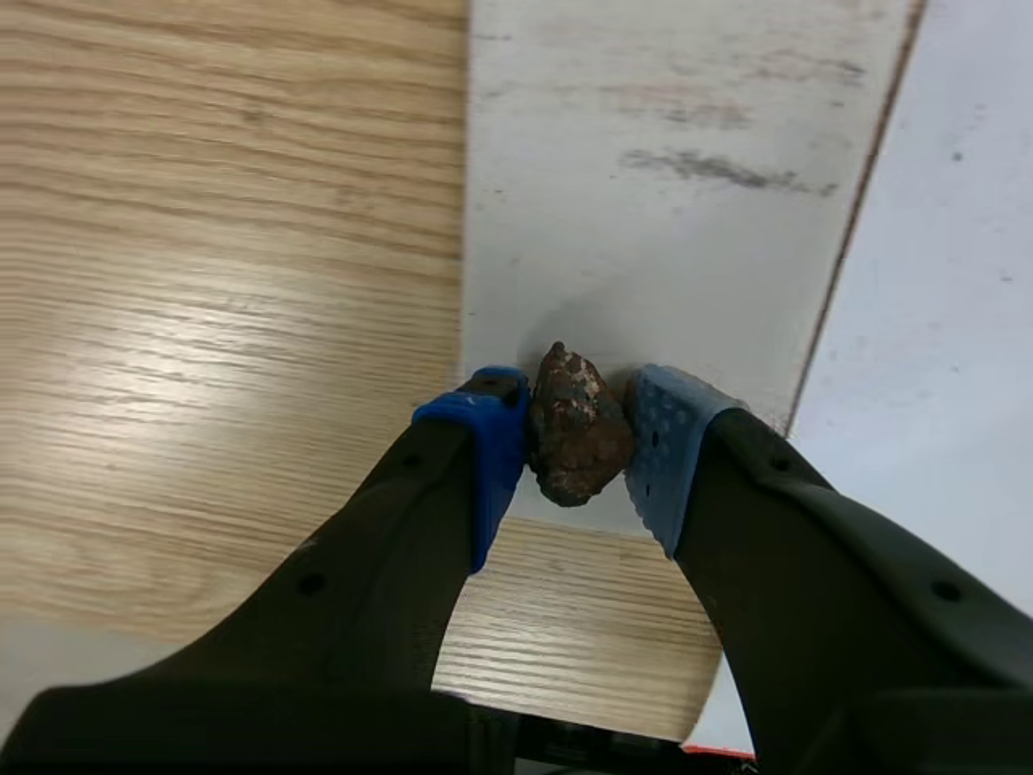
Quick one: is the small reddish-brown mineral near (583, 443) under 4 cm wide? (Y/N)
Y.
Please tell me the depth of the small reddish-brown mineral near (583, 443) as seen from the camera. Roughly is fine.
The small reddish-brown mineral near (583, 443) sits about 13 cm away.
